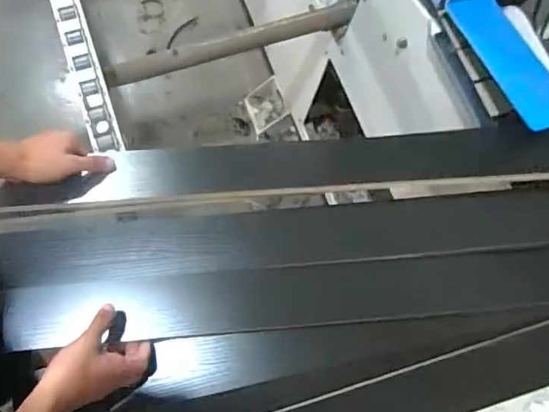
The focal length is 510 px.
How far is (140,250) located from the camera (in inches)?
27.41

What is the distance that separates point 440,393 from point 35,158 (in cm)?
64.6

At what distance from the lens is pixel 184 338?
692 millimetres

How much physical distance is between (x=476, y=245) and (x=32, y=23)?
5.811ft

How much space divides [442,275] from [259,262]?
26.2cm

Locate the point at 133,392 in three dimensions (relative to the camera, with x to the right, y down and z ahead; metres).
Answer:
(-0.194, 0.258, 0.663)

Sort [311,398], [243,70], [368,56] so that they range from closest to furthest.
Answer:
[311,398] < [368,56] < [243,70]

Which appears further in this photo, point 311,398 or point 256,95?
point 256,95

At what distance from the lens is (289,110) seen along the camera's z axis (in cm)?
165.3

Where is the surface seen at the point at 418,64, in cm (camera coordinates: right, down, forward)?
(28.9, -28.9, 112.3)

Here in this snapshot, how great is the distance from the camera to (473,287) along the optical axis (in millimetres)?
762

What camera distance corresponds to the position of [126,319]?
0.669 meters

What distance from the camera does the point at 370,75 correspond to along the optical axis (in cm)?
123.2

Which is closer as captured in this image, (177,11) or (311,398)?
(311,398)

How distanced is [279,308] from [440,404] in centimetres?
26.1

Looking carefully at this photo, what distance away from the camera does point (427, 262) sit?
0.759 m

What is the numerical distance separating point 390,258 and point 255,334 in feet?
0.728

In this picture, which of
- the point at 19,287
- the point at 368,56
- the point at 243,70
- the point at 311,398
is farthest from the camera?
the point at 243,70

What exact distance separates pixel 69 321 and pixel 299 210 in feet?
1.179

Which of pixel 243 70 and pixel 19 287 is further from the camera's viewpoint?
pixel 243 70

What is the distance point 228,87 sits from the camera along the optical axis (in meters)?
1.750

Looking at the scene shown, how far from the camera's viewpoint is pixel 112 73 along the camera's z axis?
108.6cm

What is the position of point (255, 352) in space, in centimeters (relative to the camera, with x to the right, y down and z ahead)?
(-2.9, 20.8, 70.6)
